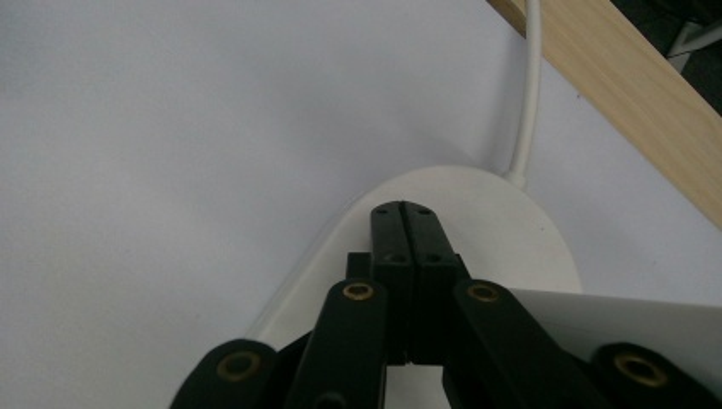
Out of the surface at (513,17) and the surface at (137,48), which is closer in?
the surface at (137,48)
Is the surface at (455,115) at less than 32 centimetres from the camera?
Yep
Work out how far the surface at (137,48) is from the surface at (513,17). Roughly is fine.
Straight line: 18 centimetres.
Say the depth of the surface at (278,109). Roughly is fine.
Approximately 14 centimetres.
